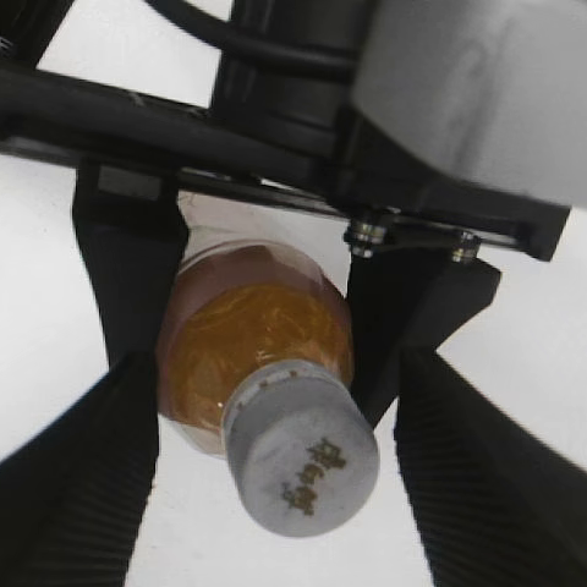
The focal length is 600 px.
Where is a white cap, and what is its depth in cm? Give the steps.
Position in the image: (300, 440)
Edge pixels: (270, 364), (330, 530)
Size in pixels = sqrt((330 - 270)^2 + (530 - 364)^2) = 177 px
True size ≈ 3.4 cm
Distance = focal length * true size / size in pixels = 600 * 3.4 / 177 = 11.5 cm
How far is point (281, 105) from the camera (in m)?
0.12
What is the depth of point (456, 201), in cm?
14.5
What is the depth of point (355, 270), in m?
0.19
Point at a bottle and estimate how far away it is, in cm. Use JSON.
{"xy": [256, 341], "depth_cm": 14.2}
